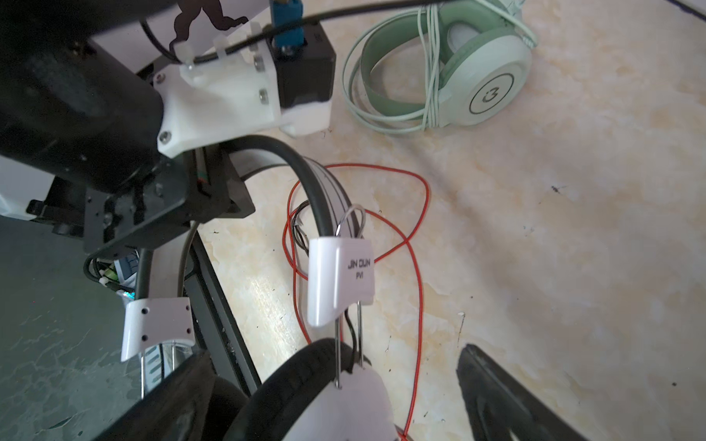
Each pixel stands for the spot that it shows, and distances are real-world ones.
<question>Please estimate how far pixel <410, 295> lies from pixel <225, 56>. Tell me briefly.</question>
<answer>Around 28 centimeters, point to point.</answer>
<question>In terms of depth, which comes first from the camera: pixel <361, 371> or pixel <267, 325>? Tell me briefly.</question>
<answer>Pixel <361, 371>, it seems.</answer>
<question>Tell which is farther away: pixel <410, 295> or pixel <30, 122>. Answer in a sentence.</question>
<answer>The more distant is pixel <410, 295>.</answer>
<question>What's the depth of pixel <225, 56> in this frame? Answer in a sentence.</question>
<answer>That's 11 centimeters.</answer>
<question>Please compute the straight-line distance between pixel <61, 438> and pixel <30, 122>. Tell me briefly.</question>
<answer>Around 45 centimeters.</answer>
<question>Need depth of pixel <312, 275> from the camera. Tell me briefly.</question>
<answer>About 11 centimeters.</answer>
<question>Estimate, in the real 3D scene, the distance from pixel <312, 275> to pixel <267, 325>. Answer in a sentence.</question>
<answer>I get 26 centimeters.</answer>
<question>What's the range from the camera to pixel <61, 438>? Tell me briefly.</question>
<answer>31 centimeters or so.</answer>
